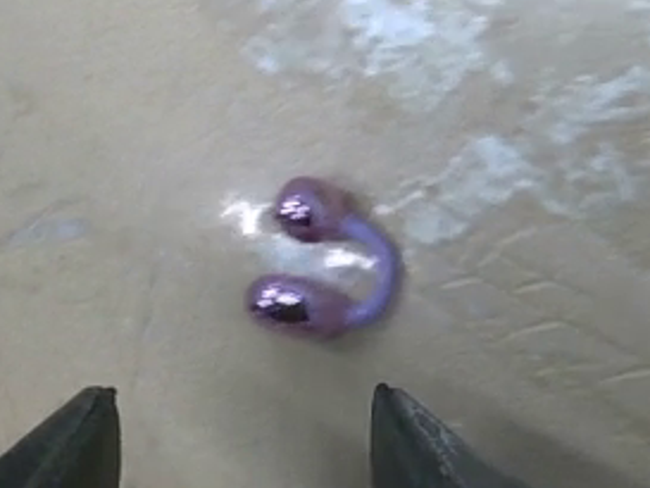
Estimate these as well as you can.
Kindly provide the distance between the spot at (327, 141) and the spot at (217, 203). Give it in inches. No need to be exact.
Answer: 1 inch
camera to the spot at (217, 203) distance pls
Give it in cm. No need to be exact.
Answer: 19 centimetres
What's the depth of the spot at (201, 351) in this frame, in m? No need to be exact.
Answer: 0.20 metres
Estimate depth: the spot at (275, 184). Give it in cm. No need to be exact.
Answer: 19 centimetres
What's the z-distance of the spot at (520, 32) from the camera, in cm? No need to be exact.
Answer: 16 centimetres
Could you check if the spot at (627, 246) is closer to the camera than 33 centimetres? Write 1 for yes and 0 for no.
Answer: 1
